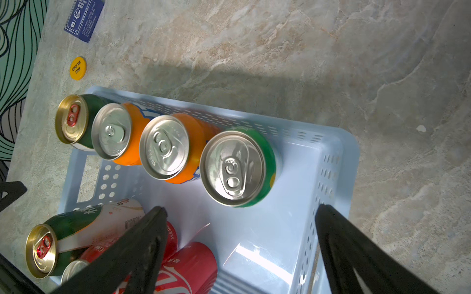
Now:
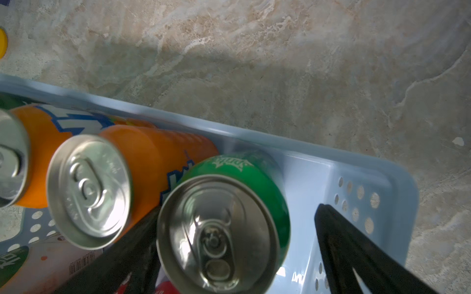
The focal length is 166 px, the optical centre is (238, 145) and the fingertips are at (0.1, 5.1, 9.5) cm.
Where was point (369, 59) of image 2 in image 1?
[348, 69]
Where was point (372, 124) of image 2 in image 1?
[351, 117]
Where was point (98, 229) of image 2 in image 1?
[165, 171]
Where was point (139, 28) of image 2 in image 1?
[179, 54]
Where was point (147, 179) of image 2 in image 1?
[197, 141]
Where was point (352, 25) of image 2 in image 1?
[334, 45]
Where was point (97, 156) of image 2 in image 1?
[169, 128]
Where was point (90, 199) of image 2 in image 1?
[164, 152]
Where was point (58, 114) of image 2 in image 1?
[142, 108]
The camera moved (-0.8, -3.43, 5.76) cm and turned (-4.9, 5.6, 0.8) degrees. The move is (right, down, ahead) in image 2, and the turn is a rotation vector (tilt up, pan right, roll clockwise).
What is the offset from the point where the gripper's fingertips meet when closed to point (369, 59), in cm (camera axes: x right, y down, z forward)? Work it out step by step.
Same point in image 1: (348, 69)
Lens distortion: small
Without the rotation = (348, 69) rotated by (4.9, -5.6, -0.8) degrees = (329, 55)
Disparity in x = 329 − 369 = -40 px
Pixels from centre = 329 − 238 = 91 px
Depth = (focal length × move right − pixels from centre × move ahead) / disparity = (166 × (-0.8) − 91 × 5.76) / (-40) = (-132.8 − 524.16) / (-40) = -656.96 / (-40) = 16.4 cm
Right of the camera ≈ 13.0 cm
Down from the camera ≈ -8.0 cm
From the fingertips = (right, down, depth) − fingertips = (13.0, -8.0, 16.4) − (0.1, 5.1, 9.5) = (12.9, -13.1, 6.9) cm
Between the fingers? no
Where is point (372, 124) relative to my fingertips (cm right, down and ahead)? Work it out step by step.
Same point in image 1: (351, 117)
Lens distortion: small
Without the rotation = (351, 117) rotated by (4.9, -5.6, -0.8) degrees = (330, 103)
Disparity in x = 330 − 372 = -42 px
Pixels from centre = 330 − 238 = 92 px
Depth = (focal length × move right − pixels from centre × move ahead) / disparity = (166 × (-0.8) − 92 × 5.76) / (-42) = (-132.8 − 529.92) / (-42) = -662.72 / (-42) = 15.8 cm
Right of the camera ≈ 12.8 cm
Down from the camera ≈ -1.8 cm
From the fingertips = (right, down, depth) − fingertips = (12.8, -1.8, 15.8) − (0.1, 5.1, 9.5) = (12.7, -6.9, 6.3) cm
Between the fingers? no
